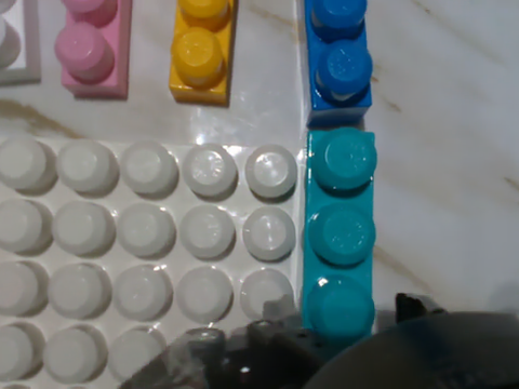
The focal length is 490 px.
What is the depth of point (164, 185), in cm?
25.1
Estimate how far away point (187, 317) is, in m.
0.25
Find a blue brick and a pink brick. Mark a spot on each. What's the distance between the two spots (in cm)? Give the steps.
Blue brick: pixel (337, 309), depth ~ 21.0 cm
Pink brick: pixel (85, 59), depth ~ 25.4 cm
Gap in the image plane ~ 17.1 cm
Depth gap = 25.4 - 21.0 = 4.4 cm
Straight-line distance = sqrt(gap in the image plane**2 + depth gap**2) = sqrt(17.1**2 + 4.4**2) = 17.7 cm
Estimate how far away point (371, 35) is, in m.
0.29
